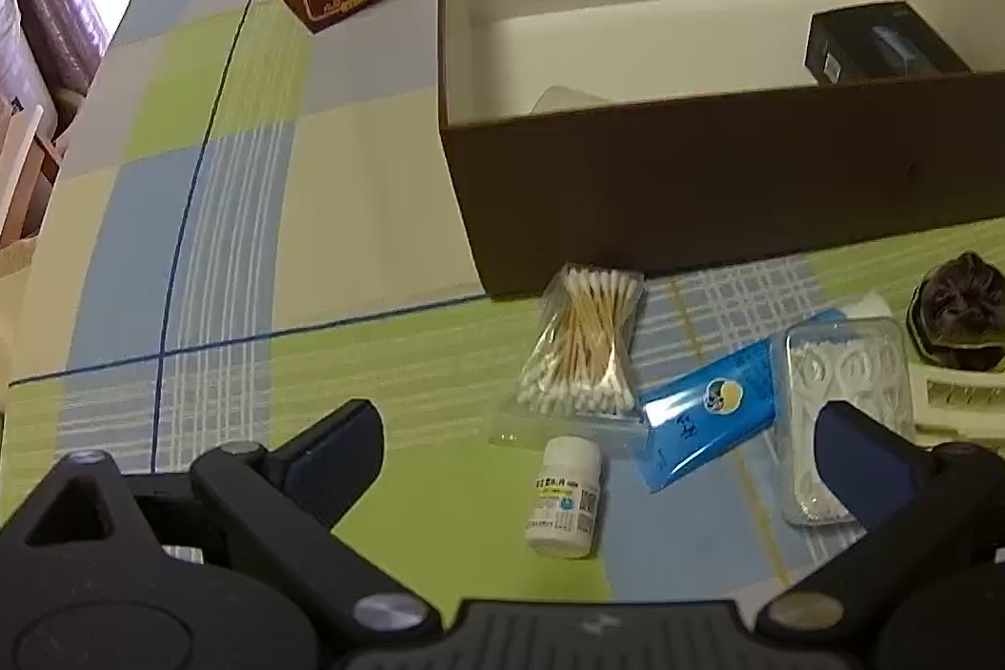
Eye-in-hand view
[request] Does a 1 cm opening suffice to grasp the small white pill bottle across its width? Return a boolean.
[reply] False
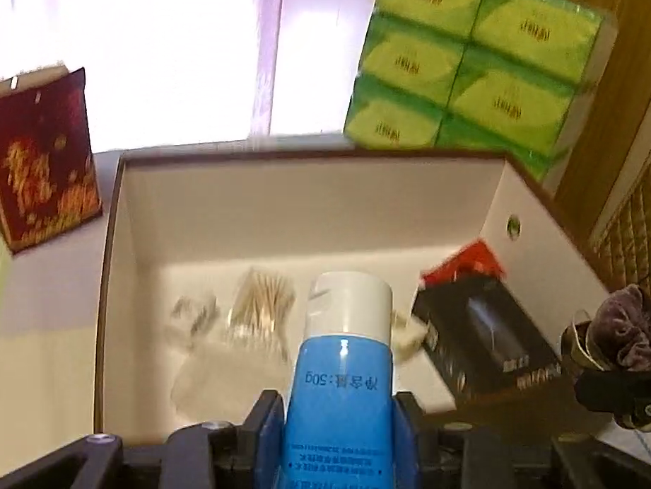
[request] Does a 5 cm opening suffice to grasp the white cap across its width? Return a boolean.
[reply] True
